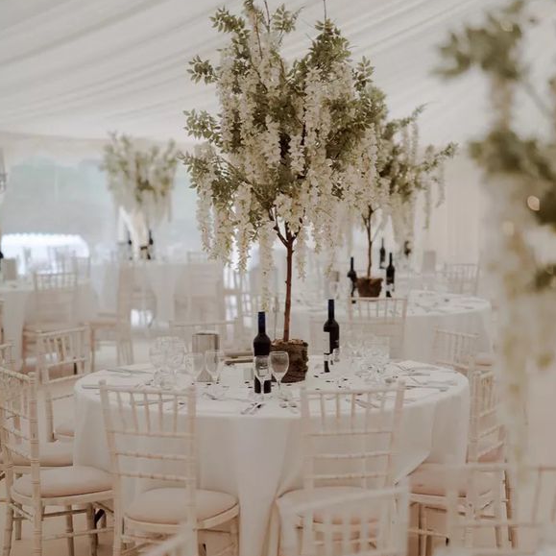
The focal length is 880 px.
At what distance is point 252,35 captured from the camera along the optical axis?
392 cm

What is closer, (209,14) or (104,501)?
(104,501)

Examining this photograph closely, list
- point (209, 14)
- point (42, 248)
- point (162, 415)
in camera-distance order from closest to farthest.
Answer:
point (162, 415) → point (209, 14) → point (42, 248)

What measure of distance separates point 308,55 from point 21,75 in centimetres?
534

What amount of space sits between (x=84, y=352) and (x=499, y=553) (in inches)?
140

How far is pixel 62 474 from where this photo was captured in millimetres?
3738

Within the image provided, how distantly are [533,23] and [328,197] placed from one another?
2.38 metres

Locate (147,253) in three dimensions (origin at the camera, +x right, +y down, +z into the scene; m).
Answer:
(-1.67, -0.31, 11.22)

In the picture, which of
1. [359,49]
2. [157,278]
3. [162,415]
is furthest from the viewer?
[157,278]

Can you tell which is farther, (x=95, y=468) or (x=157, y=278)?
(x=157, y=278)

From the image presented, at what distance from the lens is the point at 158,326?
1158 cm

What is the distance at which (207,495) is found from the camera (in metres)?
3.40

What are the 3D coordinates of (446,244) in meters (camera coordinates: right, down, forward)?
(2.88, -0.58, 14.98)

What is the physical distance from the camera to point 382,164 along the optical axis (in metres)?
6.37

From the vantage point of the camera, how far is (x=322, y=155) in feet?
12.8

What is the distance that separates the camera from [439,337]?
5.78 metres

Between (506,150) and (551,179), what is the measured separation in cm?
10

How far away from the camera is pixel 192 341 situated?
4162 millimetres

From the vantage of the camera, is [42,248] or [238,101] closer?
[238,101]

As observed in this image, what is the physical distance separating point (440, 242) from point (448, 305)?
8.13 metres

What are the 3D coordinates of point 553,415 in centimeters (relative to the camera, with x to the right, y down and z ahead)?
(205, 102, 653)

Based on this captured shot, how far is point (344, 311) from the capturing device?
6.67m

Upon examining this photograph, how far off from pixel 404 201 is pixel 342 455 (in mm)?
3741
